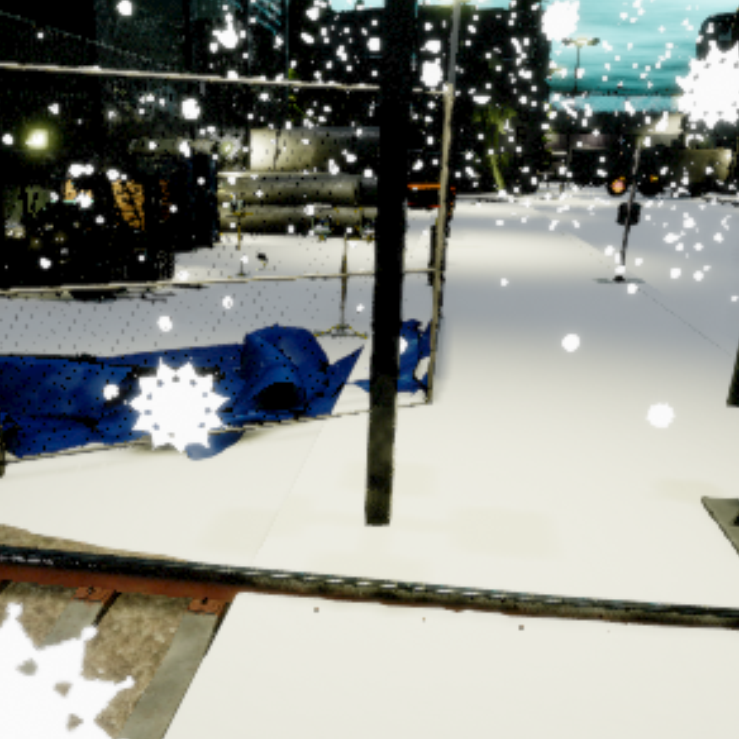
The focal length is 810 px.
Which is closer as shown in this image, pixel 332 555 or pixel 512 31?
pixel 332 555

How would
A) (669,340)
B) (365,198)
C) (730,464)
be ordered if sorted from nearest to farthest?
1. (730,464)
2. (669,340)
3. (365,198)

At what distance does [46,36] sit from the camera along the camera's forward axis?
19.5m

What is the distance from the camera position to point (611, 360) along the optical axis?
11111mm

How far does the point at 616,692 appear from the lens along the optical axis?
152 inches

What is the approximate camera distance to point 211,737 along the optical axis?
3394 millimetres

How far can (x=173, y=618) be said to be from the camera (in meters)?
4.57

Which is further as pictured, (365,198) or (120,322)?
(365,198)

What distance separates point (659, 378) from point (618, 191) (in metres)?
9.01

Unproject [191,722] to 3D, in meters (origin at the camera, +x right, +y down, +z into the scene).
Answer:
(-0.82, 1.63, 3.47)

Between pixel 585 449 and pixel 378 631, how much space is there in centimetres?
377

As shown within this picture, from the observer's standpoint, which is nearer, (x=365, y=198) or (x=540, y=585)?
(x=540, y=585)

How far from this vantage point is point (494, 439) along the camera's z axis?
7.69 meters

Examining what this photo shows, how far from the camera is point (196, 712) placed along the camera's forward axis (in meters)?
3.55

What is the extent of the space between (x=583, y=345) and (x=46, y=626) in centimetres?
923

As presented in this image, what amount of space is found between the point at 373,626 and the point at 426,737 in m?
0.98

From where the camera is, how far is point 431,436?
25.4ft

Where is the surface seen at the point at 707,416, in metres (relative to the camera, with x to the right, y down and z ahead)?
(3.51, 0.56, 8.68)

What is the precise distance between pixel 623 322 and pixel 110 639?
1131 centimetres

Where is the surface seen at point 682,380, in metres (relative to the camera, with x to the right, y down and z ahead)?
(3.77, 0.22, 10.14)

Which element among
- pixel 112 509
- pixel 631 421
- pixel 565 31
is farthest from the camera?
pixel 631 421

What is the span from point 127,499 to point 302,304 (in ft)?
31.4

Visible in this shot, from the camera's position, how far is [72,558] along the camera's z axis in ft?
15.5
